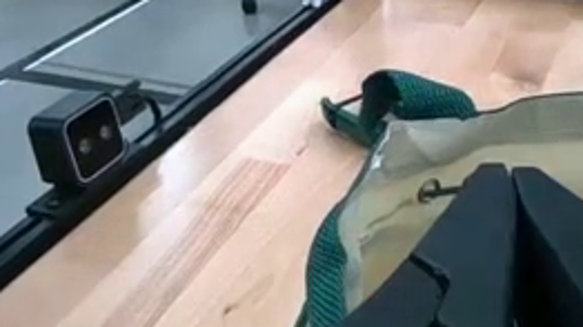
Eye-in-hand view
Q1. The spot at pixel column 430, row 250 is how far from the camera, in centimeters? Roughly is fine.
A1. Around 8 cm.

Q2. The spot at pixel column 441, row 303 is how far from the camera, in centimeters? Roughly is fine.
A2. Around 7 cm.

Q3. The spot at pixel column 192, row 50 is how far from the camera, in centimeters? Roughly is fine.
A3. Around 256 cm.

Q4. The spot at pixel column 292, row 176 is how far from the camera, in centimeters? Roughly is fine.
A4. Around 48 cm.

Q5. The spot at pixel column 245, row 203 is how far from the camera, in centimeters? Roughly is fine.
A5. Around 46 cm.

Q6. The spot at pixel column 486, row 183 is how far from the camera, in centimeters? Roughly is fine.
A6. Around 10 cm.

